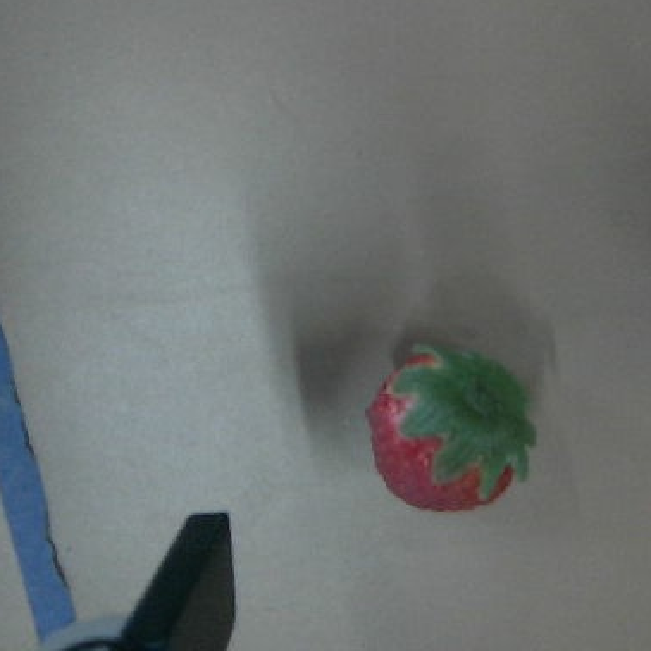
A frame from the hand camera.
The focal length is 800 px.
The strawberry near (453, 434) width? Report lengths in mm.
32

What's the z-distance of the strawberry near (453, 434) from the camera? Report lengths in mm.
150

